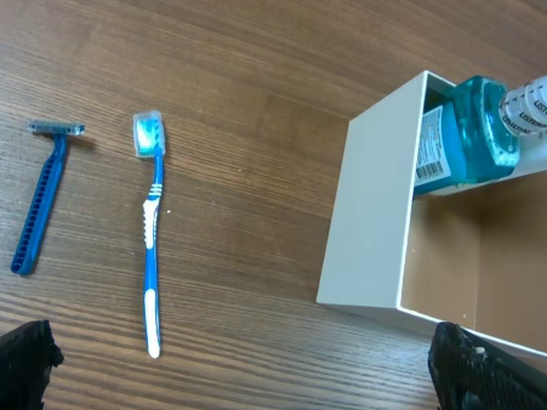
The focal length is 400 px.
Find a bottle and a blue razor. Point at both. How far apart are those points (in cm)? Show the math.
Bottle: pixel (476, 126), depth: about 27.0 cm
Blue razor: pixel (61, 130), depth: about 28.8 cm
Difference in the image plane: about 29.4 cm
Depth difference = 28.8 - 27.0 = 1.8 cm
Straight-line distance = sqrt(difference in the image plane^2 + depth difference^2) = sqrt(29.4^2 + 1.8^2) = 29.5 cm
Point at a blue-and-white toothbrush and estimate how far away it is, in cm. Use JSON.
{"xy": [149, 127], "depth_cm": 31.1}
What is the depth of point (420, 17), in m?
0.461
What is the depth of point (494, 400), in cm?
7.2
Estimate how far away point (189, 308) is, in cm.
30.6
